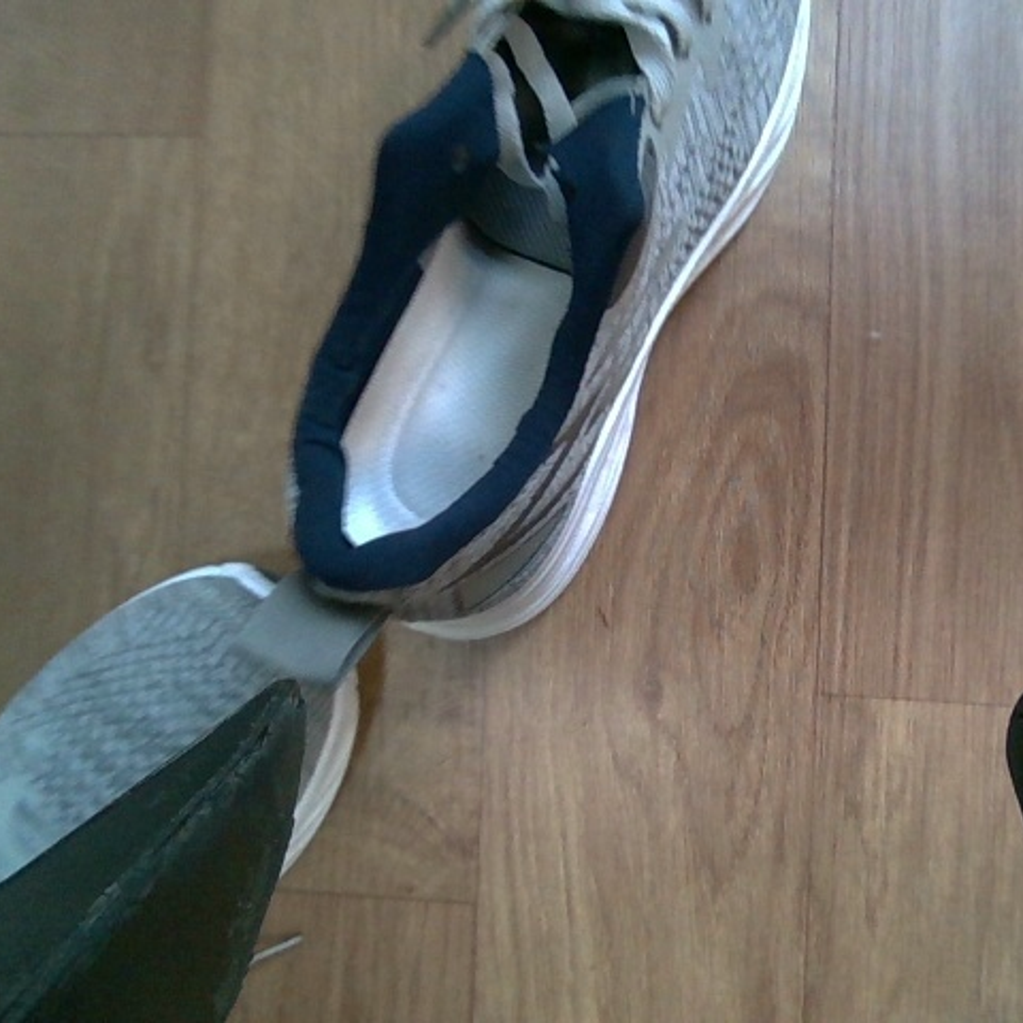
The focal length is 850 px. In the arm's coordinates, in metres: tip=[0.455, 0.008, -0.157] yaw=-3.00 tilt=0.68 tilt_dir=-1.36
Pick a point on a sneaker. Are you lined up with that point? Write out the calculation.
Sneaker: pixel (476, 506)
Going straight down, the gripper lands at: (636, 673)
Gap right in the image ≈ -0.033 m
Gap up in the image ≈ 0.035 m
Image right, in the arm's axes = (cos(yaw), sin(yaw)) = (cos(-3.00), sin(-3.00)) = (-0.990, -0.141)
Image up, in the arm's axes = (-sin(yaw), cos(yaw)) = (0.141, -0.990)
Move = gap right · image right + gap up · image up = -0.033 · (-0.990, -0.141) + 0.035 · (0.141, -0.990) = (0.038, -0.030) m
Goal = tip + move = (0.455, 0.008) + (0.038, -0.030) = (0.493, -0.022) m
Distance to move = √(0.038² + (-0.030)²) = 0.048 m
Lined up (within 0.02 m)? 0.048 ≥ 0.02, so no
